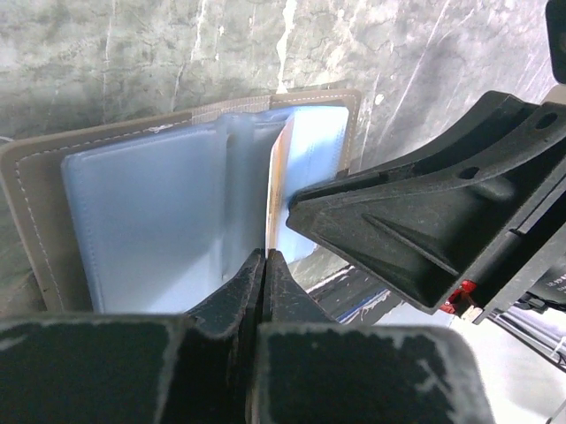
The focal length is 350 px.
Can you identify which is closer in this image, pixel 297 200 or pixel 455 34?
pixel 297 200

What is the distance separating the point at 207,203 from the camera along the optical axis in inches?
4.91

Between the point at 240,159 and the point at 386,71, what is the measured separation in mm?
125

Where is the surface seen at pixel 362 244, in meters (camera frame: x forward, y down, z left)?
(0.167, 0.014, -0.039)

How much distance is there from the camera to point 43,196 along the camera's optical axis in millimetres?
108

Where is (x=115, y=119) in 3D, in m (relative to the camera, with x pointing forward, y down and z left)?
(0.113, -0.031, 0.055)

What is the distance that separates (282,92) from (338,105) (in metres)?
0.04

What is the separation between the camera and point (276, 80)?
0.15 meters

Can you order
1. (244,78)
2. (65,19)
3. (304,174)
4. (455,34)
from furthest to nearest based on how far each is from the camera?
(455,34) > (304,174) > (244,78) > (65,19)

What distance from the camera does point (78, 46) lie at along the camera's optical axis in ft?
0.32

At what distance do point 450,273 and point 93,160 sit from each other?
147 millimetres

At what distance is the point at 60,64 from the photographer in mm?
97

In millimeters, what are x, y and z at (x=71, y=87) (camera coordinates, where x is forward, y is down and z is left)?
(101, -37, 62)

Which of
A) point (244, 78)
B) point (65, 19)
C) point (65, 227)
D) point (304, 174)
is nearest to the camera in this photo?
point (65, 19)

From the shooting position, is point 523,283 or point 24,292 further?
point 523,283

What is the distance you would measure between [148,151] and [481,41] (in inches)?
11.27

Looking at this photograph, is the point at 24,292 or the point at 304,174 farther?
the point at 304,174

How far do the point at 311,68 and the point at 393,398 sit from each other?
0.517 ft

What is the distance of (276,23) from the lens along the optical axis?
0.454 ft

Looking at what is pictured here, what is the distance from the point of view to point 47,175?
0.11 metres

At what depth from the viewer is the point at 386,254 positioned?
6.61 inches

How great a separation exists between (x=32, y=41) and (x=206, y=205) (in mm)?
67

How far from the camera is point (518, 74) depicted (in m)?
0.37
